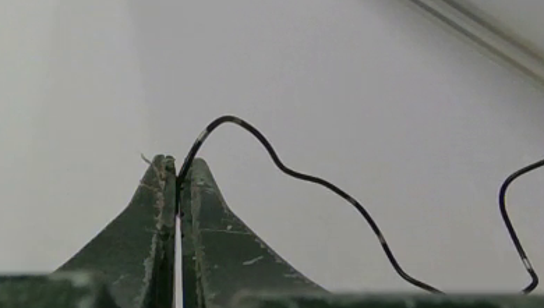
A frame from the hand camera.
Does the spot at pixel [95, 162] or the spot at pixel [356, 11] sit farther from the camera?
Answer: spot at pixel [356, 11]
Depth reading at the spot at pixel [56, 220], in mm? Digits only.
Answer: 565
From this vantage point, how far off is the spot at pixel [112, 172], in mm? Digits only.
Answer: 596
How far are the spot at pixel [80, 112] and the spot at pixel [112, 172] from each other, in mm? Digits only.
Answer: 71
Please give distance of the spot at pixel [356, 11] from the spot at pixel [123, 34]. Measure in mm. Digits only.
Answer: 290
